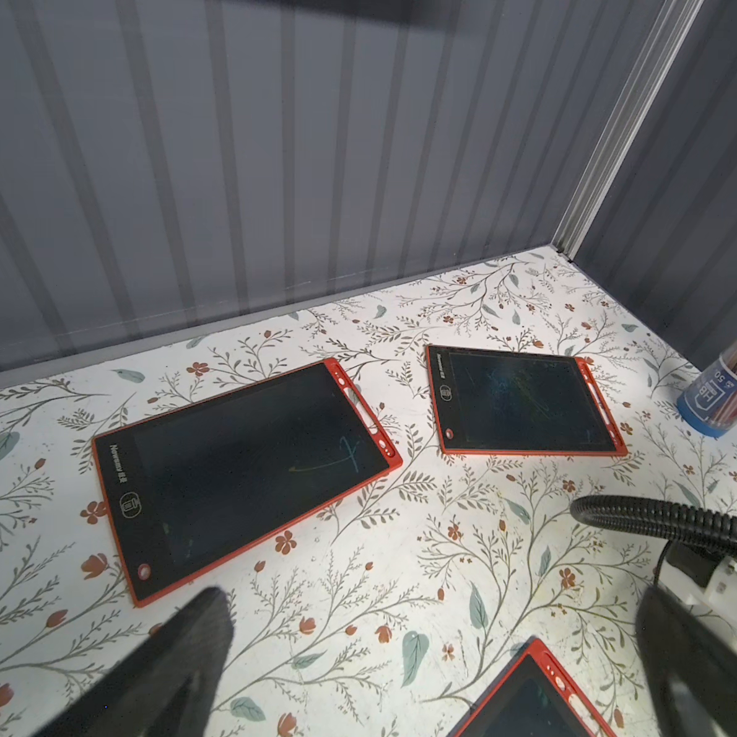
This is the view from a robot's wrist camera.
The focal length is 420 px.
**Question:** How much left-right adjustment before the fingers are lined up with the writing tablet at 531,708?
**Answer:** 7 centimeters to the right.

**Question:** How much farther forward along the approach axis is the writing tablet at 531,708 than the fingertips?
**Answer:** 10 centimeters.

**Question:** Need the vertical delta between the gripper's pointing axis and the writing tablet at 531,708 in end-effector coordinates.
**Answer:** 25 centimeters down.

